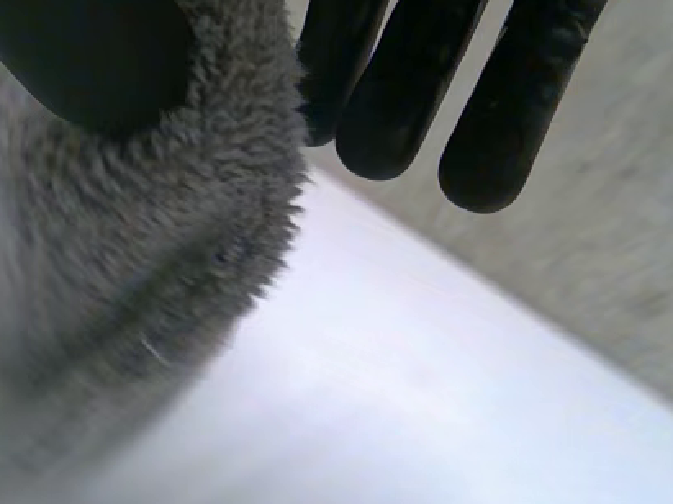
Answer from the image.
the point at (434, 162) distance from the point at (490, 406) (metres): 0.30
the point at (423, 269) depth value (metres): 0.65
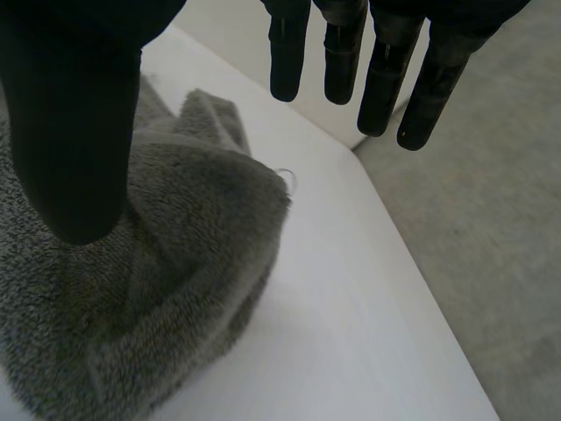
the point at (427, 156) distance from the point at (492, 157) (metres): 0.14
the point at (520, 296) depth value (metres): 0.55
